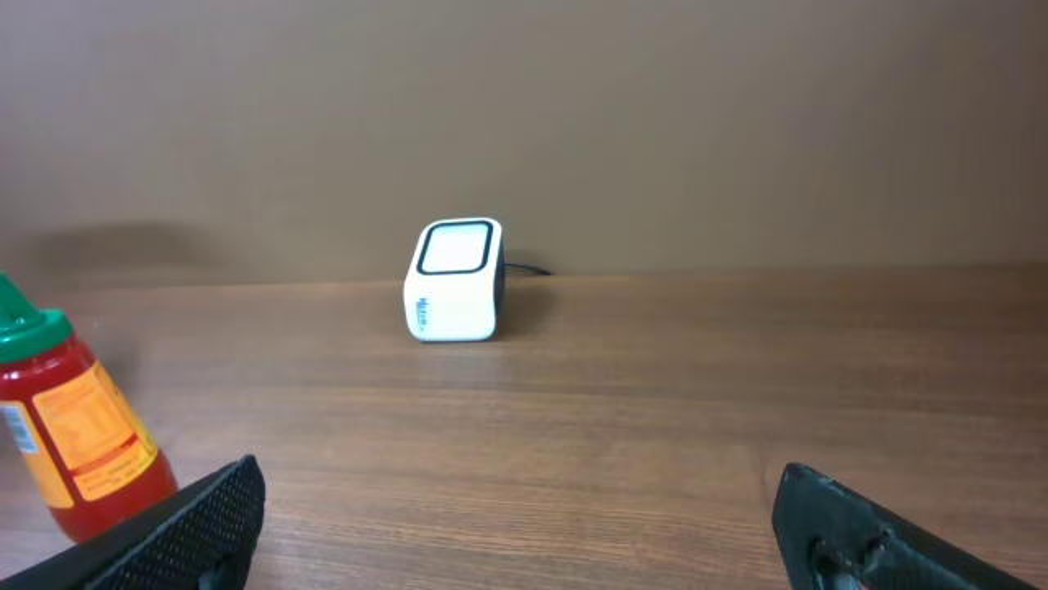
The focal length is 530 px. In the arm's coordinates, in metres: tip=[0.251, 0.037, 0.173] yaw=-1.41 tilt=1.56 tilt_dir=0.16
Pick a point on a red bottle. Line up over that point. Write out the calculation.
Red bottle: at (74, 435)
Spot straight below the gripper: below the picture
Gap right in the picture ≈ -0.259 m
Gap up in the picture ≈ 0.158 m
Picture right, in the arm's axes = (cos(yaw), sin(yaw)) = (cos(-1.41), sin(-1.41)) = (0.160, -0.987)
Picture up, in the arm's axes = (-sin(yaw), cos(yaw)) = (0.987, 0.160)
Move = gap right · picture right + gap up · picture up = -0.259 · (0.160, -0.987) + 0.158 · (0.987, 0.160) = (0.115, 0.281) m
Target = tip + move = (0.251, 0.037) + (0.115, 0.281) = (0.366, 0.318) m
Distance to move = √(0.115² + 0.281²) = 0.304 m
Lined up before moving (within 0.02 m)? 0.304 ≥ 0.02, so no
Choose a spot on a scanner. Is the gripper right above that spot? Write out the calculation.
Scanner: at (456, 281)
Spot straight below the gripper: below the picture
Gap right in the picture ≈ -0.076 m
Gap up in the picture ≈ 0.393 m
Picture right, in the arm's axes = (cos(yaw), sin(yaw)) = (cos(-1.41), sin(-1.41)) = (0.160, -0.987)
Picture up, in the arm's axes = (-sin(yaw), cos(yaw)) = (0.987, 0.160)
Move = gap right · picture right + gap up · picture up = -0.076 · (0.160, -0.987) + 0.393 · (0.987, 0.160) = (0.376, 0.138) m
Target = tip + move = (0.251, 0.037) + (0.376, 0.138) = (0.627, 0.175) m
Distance to move = √(0.376² + 0.138²) = 0.401 m
Lined up (within 0.02 m)? 0.401 ≥ 0.02, so no
